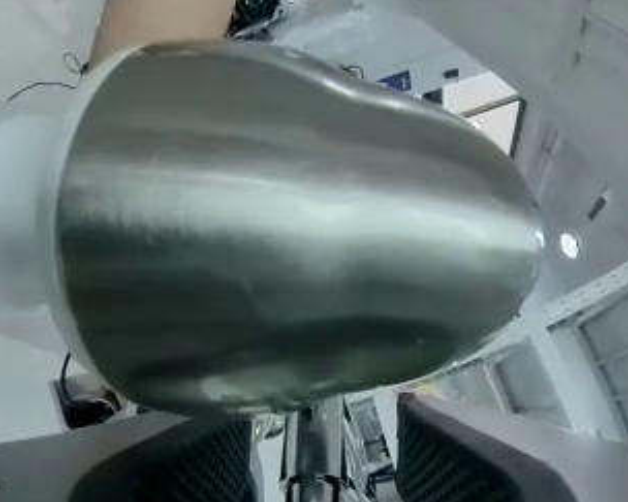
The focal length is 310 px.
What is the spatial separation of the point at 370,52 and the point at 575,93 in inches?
86.88

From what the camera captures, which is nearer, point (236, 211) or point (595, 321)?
point (236, 211)

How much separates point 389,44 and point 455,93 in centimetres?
167.3

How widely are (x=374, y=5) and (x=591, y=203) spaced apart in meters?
4.48

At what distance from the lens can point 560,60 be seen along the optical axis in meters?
1.46

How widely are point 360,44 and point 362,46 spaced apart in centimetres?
3.8

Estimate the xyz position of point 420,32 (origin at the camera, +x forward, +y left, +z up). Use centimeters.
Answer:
(291.4, -116.7, 243.9)

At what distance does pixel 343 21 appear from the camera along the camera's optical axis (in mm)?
2644

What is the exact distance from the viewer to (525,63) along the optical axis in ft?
5.72

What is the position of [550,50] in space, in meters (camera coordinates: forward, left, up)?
(1.532, -1.566, 1.334)

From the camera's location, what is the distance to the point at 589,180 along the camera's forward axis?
3837 millimetres

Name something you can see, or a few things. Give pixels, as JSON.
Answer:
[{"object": "thin stem", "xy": [296, 457]}]

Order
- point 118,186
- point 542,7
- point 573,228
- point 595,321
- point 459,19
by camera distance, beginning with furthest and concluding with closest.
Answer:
point 573,228, point 459,19, point 542,7, point 595,321, point 118,186

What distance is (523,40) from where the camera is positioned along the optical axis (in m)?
1.74

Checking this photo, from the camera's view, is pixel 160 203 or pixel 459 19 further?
pixel 459 19

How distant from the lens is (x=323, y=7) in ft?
8.09

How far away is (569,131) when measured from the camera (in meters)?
1.51

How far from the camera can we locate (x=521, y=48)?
5.789ft
